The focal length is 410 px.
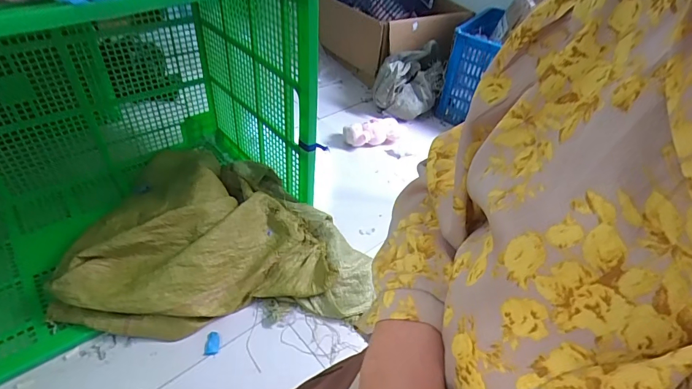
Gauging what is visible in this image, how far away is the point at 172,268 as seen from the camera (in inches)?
35.05

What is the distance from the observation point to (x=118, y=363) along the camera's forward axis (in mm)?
859

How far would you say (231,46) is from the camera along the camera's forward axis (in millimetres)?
1128

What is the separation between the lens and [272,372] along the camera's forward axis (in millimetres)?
879

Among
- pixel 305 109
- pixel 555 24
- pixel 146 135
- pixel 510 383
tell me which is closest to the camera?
pixel 510 383

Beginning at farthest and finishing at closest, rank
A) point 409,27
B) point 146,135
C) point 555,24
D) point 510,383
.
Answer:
point 409,27 → point 146,135 → point 555,24 → point 510,383

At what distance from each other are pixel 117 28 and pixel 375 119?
2.912ft

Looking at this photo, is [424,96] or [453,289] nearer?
[453,289]

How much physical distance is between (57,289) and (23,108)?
512 mm

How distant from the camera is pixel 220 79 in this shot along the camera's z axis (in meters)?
1.274

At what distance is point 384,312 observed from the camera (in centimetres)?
28.6

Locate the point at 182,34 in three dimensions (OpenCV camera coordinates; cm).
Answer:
(-47.3, -46.5, 117.4)

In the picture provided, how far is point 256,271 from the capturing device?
98.1 cm

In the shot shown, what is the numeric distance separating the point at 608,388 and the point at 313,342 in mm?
823

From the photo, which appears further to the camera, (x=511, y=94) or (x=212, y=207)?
(x=212, y=207)

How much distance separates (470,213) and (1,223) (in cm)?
133.8

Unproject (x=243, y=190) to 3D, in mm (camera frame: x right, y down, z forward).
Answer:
(-287, -11, 1131)

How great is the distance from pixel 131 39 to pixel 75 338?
77.3 cm

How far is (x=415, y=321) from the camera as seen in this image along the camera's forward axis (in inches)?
10.54

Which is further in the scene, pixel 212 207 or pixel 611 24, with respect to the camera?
pixel 212 207

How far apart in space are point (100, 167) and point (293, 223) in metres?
0.664

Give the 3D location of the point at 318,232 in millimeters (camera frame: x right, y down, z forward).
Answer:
(-74, 102, 1097)

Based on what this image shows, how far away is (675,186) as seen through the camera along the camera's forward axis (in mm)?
179
